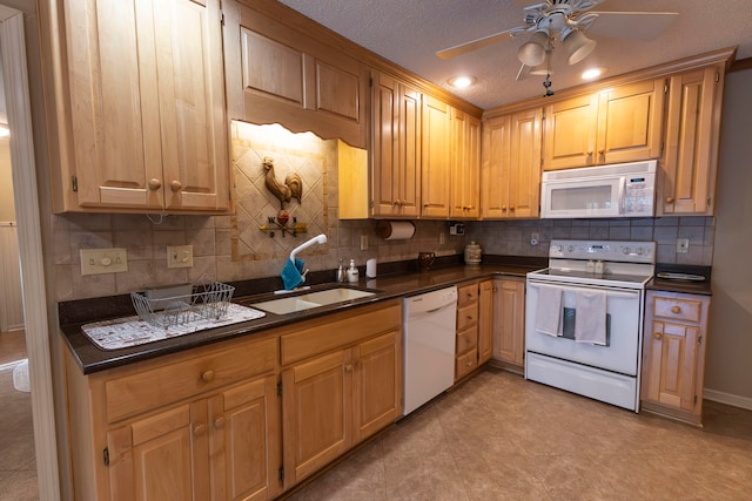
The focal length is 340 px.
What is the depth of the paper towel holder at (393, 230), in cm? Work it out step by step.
Opposite edges: (376, 230), (415, 230)
Real size ≈ 32.2 cm
Size in the image = 415 - 376 = 39 px
Distance from the camera = focal length × real size / size in the image = 340 × 32.2 / 39 = 280.7 cm
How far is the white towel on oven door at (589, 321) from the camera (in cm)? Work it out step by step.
Opposite edges: (591, 289), (590, 344)
Real size ≈ 39.4 cm
Size in the image = √((591 - 590)² + (344 - 289)²) = 55 px
Distance from the camera = focal length × real size / size in the image = 340 × 39.4 / 55 = 243.6 cm
